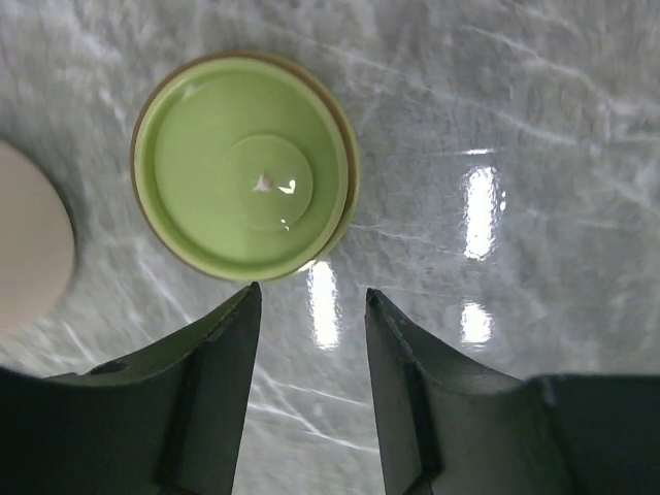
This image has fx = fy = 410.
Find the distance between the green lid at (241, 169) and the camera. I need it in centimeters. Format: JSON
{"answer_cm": 20}
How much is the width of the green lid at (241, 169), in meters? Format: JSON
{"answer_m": 0.10}
